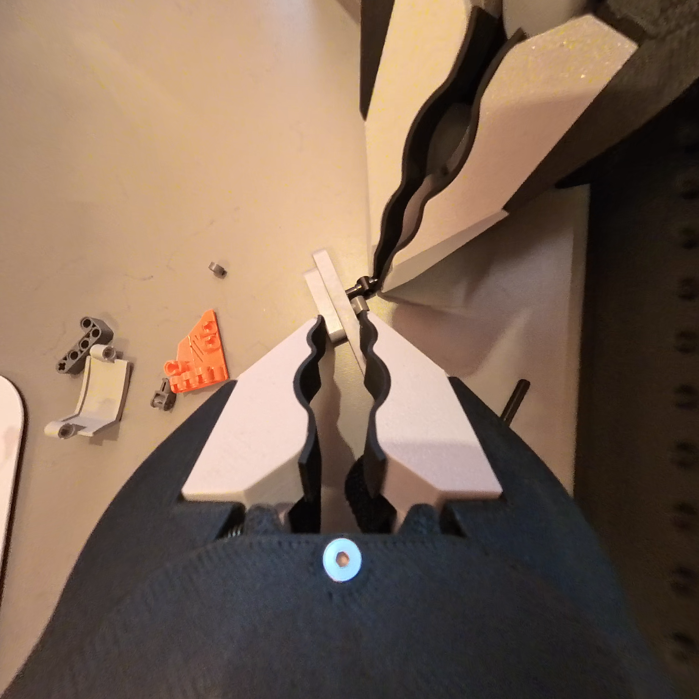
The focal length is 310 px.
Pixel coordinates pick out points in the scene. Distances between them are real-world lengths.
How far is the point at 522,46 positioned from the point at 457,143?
0.244ft

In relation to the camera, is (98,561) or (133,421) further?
(133,421)

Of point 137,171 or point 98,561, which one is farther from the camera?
point 137,171

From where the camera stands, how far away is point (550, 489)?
6.4 cm

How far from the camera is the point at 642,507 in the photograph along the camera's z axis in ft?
0.386

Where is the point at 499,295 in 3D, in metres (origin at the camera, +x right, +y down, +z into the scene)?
(0.073, -0.026, 0.151)

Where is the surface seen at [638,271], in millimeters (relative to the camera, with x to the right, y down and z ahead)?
(122, -33, 130)

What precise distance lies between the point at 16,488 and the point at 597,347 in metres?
0.296

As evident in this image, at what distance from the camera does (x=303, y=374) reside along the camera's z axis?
97 millimetres

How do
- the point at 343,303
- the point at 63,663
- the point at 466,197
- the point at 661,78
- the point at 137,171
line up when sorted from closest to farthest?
the point at 63,663, the point at 661,78, the point at 466,197, the point at 343,303, the point at 137,171

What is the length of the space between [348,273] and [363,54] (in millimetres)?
83

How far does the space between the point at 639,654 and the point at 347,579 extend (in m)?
0.042

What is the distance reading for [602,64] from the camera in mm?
71

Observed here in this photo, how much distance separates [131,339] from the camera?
166 millimetres

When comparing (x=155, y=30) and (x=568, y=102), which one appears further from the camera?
(x=155, y=30)

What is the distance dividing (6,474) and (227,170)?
0.201 metres

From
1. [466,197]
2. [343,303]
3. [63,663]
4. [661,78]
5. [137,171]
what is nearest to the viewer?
[63,663]

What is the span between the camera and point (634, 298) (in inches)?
5.10

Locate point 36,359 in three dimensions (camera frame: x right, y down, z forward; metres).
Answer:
(-0.177, 0.006, 0.169)

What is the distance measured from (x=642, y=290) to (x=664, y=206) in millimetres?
38

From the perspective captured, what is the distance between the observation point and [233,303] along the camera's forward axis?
0.163 m

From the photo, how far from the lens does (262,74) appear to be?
7.15 inches

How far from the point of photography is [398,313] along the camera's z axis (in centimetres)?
15.5
